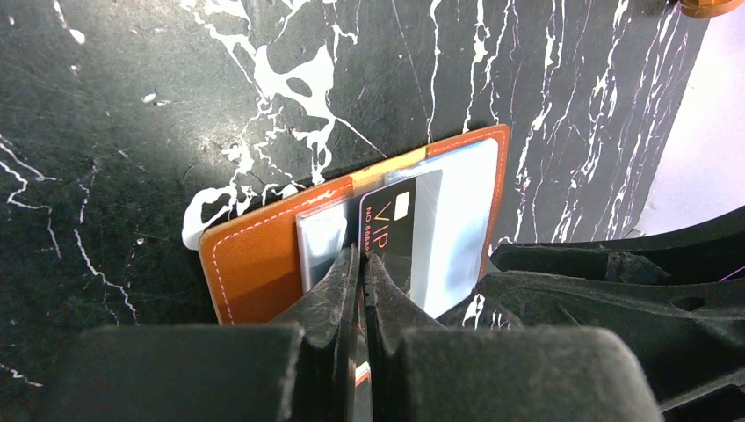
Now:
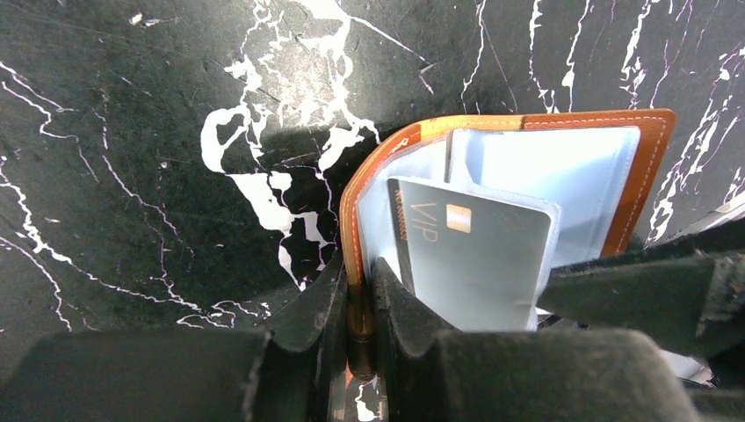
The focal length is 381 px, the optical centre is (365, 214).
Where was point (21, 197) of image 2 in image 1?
out of view
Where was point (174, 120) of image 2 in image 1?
[162, 196]
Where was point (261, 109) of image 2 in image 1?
[247, 190]
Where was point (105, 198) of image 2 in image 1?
[64, 276]
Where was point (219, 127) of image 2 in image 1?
[204, 206]
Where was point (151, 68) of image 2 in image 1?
[151, 144]
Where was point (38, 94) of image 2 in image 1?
[19, 160]
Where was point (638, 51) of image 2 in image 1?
[526, 162]
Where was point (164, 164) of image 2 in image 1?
[141, 241]
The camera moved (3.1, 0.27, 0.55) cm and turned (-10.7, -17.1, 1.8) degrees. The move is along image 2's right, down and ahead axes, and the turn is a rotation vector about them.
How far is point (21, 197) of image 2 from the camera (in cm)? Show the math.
Match in image 1: out of view, so can't triangulate
Estimated depth ≈ 10.0 cm
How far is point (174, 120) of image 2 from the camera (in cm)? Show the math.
Match in image 1: (162, 196)
Lens distortion: small
Corrected for the turn = (162, 196) rotated by (10.7, 17.1, -1.8) degrees = (287, 133)
Parallax in x = 287 − 174 = 113 px
Pixels from centre = 287 − 365 = -78 px
Depth = (focal length × move right − pixels from centre × move ahead) ÷ parallax = (381 × 3.1 − (-78) × 0.55) ÷ 113 = (1181.1 − (-42.9)) ÷ 113 = 1224 ÷ 113 = 10.8 cm
